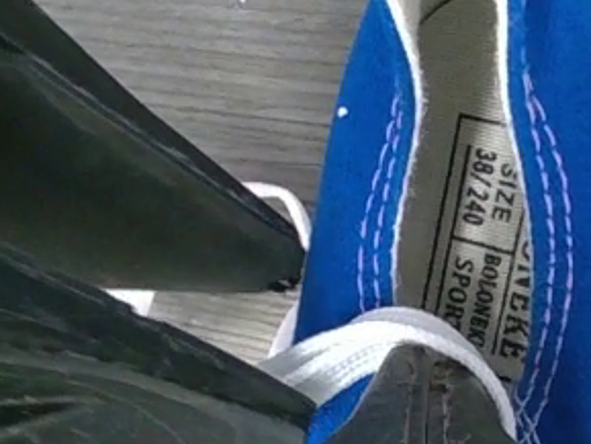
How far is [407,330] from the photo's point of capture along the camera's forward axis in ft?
0.441

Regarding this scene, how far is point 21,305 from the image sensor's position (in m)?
0.106

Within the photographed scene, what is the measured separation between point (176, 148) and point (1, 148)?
25 millimetres

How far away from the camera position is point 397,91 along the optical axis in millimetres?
133

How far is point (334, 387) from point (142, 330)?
0.034 metres

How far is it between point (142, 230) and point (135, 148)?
0.058 ft

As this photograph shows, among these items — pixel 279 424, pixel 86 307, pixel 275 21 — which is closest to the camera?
pixel 86 307

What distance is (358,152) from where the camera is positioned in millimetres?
141

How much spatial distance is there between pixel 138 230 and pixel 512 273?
0.063 m

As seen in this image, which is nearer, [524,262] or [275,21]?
[524,262]

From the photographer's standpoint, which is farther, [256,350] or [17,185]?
[256,350]

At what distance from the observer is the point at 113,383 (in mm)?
121

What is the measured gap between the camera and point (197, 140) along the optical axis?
8.69 inches

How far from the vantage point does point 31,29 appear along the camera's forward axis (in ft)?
0.440

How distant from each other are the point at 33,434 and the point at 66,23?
13.5 centimetres

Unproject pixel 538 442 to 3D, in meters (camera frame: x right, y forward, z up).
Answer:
(0.035, 0.123, -0.032)

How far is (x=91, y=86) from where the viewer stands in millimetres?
138

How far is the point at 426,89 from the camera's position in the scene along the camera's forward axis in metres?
0.136

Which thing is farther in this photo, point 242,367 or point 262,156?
point 262,156

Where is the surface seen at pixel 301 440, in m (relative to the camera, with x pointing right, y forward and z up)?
(0.001, 0.139, -0.034)

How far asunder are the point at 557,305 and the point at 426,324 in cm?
2.2

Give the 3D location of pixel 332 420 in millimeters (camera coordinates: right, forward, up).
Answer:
(6, 138, -31)

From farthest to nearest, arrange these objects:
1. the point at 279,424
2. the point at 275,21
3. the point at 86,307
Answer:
the point at 275,21 > the point at 279,424 > the point at 86,307
